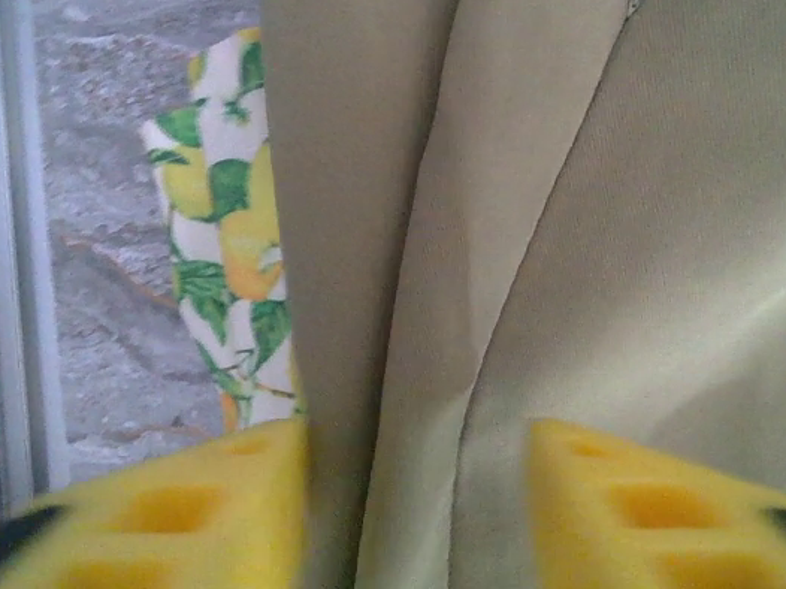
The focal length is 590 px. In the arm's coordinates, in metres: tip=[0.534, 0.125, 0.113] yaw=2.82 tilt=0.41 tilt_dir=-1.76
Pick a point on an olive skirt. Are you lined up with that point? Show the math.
Olive skirt: at (638, 260)
Spot straight below the gripper: (415, 441)
Gap right in the picture ≈ 0.041 m
Gap up in the picture ≈ 0.028 m
Picture right, in the arm's axes = (cos(yaw), sin(yaw)) = (cos(2.82), sin(2.82)) = (-0.949, 0.316)
Picture up, in the arm's axes = (-sin(yaw), cos(yaw)) = (-0.316, -0.949)
Move = gap right × picture right + gap up × picture up = 0.041 × (-0.949, 0.316) + 0.028 × (-0.316, -0.949) = (-0.048, -0.014) m
Goal = tip + move = (0.534, 0.125) + (-0.048, -0.014) = (0.486, 0.111) m
Length of the move = √((-0.048)² + (-0.014)²) = 0.050 m
Lined up (within 0.02 m)? 0.050 ≥ 0.02, so no
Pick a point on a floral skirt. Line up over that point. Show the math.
Floral skirt: at (227, 260)
Spot straight below the gripper: (415, 441)
Gap right in the picture ≈ -0.051 m
Gap up in the picture ≈ 0.025 m
Picture right, in the arm's axes = (cos(yaw), sin(yaw)) = (cos(2.82), sin(2.82)) = (-0.949, 0.316)
Picture up, in the arm's axes = (-sin(yaw), cos(yaw)) = (-0.316, -0.949)
Move = gap right × picture right + gap up × picture up = -0.051 × (-0.949, 0.316) + 0.025 × (-0.316, -0.949) = (0.040, -0.040) m
Goal = tip + move = (0.534, 0.125) + (0.040, -0.040) = (0.574, 0.085) m
Length of the move = √(0.040² + (-0.040)²) = 0.057 m
Already lined up (within 0.02 m)? 0.057 ≥ 0.02, so no
